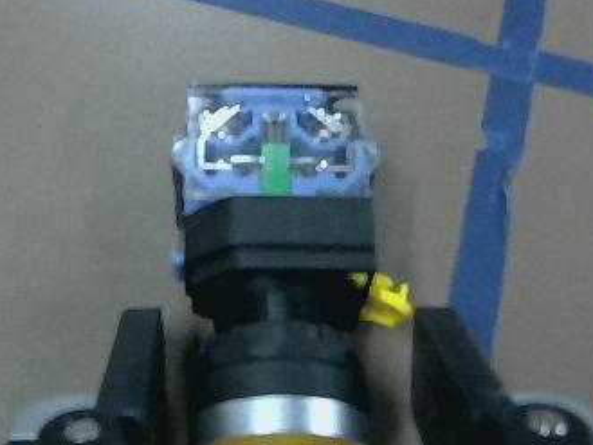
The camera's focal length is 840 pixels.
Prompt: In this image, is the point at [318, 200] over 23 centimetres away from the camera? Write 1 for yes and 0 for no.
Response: 0

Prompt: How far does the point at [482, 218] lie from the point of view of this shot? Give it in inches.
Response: About 7.1 inches

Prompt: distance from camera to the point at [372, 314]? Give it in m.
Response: About 0.163 metres

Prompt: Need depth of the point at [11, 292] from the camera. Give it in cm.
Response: About 16.5 centimetres

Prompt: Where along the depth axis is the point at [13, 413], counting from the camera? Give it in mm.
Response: About 155 millimetres

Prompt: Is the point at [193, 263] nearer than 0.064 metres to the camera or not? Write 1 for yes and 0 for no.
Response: 0

